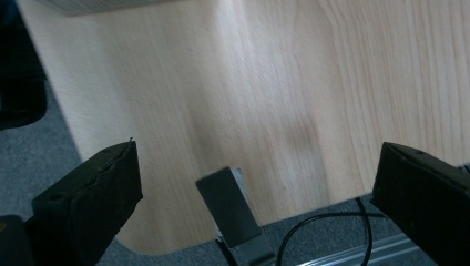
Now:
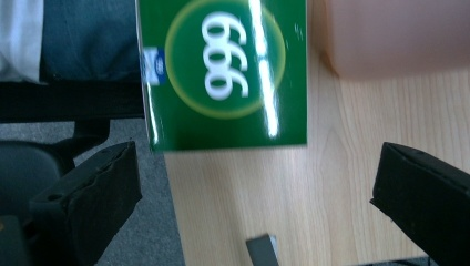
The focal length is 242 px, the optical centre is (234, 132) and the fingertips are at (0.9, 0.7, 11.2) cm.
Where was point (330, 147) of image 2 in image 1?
[305, 17]
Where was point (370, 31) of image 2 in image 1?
out of view
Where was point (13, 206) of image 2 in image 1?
out of view
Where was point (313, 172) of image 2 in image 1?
[283, 58]
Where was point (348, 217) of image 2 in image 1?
[344, 125]
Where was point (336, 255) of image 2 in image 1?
[332, 184]
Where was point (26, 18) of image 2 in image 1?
out of view
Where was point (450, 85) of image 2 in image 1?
out of view
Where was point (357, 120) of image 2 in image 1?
out of view
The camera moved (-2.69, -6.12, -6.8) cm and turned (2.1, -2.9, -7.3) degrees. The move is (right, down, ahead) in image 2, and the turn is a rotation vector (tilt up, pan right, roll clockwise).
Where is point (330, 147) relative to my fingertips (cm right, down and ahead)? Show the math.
Match in image 1: (305, 17)
Lens distortion: small
Without the rotation = (305, 17) rotated by (-2.1, 2.9, 7.3) degrees = (331, 36)
Shift in y = 36 - 147 = -111 px
Pixels from centre = 36 - 132 = -96 px
Depth = (focal length * move down - pixels from centre * move ahead) / shift = (242 * (-6.12) - (-96) * (-6.8)) / (-111) = (-1481.04 - 652.8) / (-111) = -2133.84 / (-111) = 19.2 cm
Right of the camera = (x - centre x) * depth / focal length = (330 - 234) * 19.2 / 242 = 7.6 cm
Down from the camera = (y - centre y) * depth / focal length = (147 - 132) * 19.2 / 242 = 1.2 cm
Offset = (right, down, depth) - fingertips = (7.6, 1.2, 19.2) - (0.9, 0.7, 11.2) = (6.7, 0.5, 8.0) cm
Between the fingers? no
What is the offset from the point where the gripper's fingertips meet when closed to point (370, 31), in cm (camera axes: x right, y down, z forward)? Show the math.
Match in image 1: out of view, so can't triangulate
Depth: about 17.3 cm
Right of the camera = (x - centre x) * depth / focal length = (370 - 234) * 17.3 / 242 = 9.7 cm
Down from the camera = (y - centre y) * depth / focal length = (31 - 132) * 17.3 / 242 = -7.2 cm
Offset = (right, down, depth) - fingertips = (9.7, -7.2, 17.3) - (0.9, 0.7, 11.2) = (8.8, -7.9, 6.1) cm
Between the fingers? no
